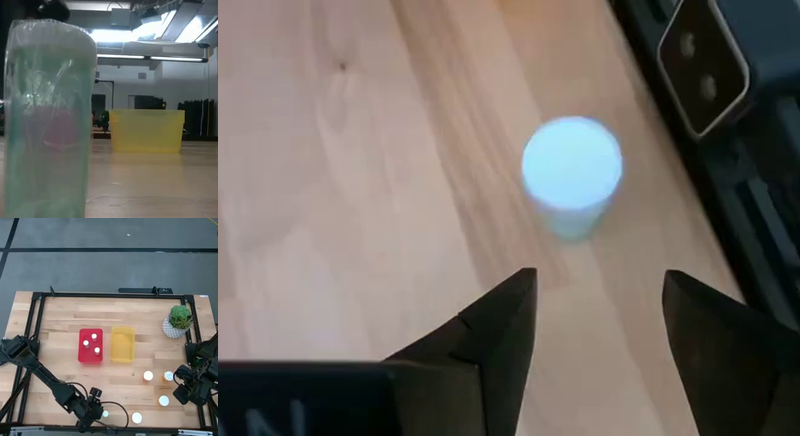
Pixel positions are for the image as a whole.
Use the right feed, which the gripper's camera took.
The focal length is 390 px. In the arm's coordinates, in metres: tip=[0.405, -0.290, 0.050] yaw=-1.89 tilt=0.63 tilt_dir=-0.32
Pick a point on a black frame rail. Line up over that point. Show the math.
Black frame rail: pixel (744, 158)
Going straight down, the gripper lands at: (591, 303)
Offset right in the picture: about 0.061 m
Offset up in the picture: about 0.056 m
Picture right, in the arm's axes = (cos(yaw), sin(yaw)) = (cos(-1.89), sin(-1.89)) = (-0.314, -0.949)
Picture up, in the arm's axes = (-sin(yaw), cos(yaw)) = (0.949, -0.314)
Move = offset right * picture right + offset up * picture up = 0.061 * (-0.314, -0.949) + 0.056 * (0.949, -0.314) = (0.034, -0.075) m
Target = tip + move = (0.405, -0.290) + (0.034, -0.075) = (0.439, -0.365) m
Distance to move = sqrt(0.034^2 + (-0.075)^2) = 0.082 m
Already lined up (within 0.02 m)? 0.082 >= 0.02, so no
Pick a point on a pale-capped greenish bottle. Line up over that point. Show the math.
Pale-capped greenish bottle: pixel (572, 164)
Going straight down, the gripper lands at: (591, 303)
Offset right in the picture: about -0.008 m
Offset up in the picture: about 0.031 m
Picture right, in the arm's axes = (cos(yaw), sin(yaw)) = (cos(-1.89), sin(-1.89)) = (-0.314, -0.949)
Picture up, in the arm's axes = (-sin(yaw), cos(yaw)) = (0.949, -0.314)
Move = offset right * picture right + offset up * picture up = -0.008 * (-0.314, -0.949) + 0.031 * (0.949, -0.314) = (0.032, -0.002) m
Target = tip + move = (0.405, -0.290) + (0.032, -0.002) = (0.437, -0.292) m
Distance to move = sqrt(0.032^2 + (-0.002)^2) = 0.032 m
Already lined up (within 0.02 m)? 0.032 >= 0.02, so no
